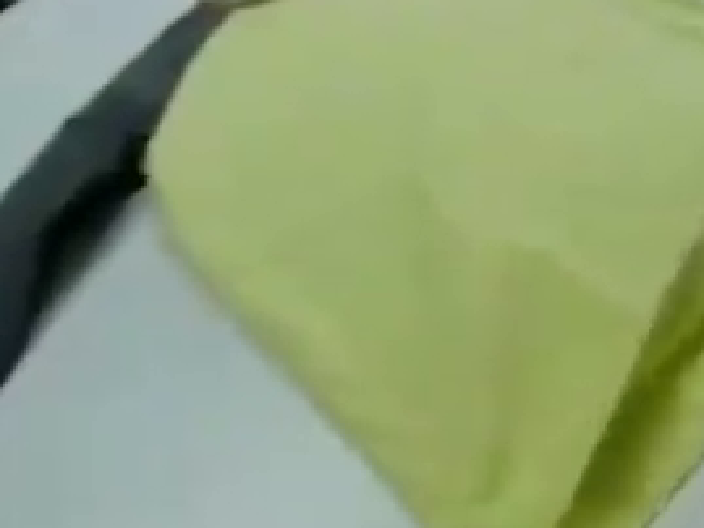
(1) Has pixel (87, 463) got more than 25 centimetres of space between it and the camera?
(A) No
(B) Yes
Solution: A
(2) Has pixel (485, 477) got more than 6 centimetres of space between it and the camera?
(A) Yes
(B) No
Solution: A
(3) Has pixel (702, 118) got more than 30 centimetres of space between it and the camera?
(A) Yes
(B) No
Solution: B
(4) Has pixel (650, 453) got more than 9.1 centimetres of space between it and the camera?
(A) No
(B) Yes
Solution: B
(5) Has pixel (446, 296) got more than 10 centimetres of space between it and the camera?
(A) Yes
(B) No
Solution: A
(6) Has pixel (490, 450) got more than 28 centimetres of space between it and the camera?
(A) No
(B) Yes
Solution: A
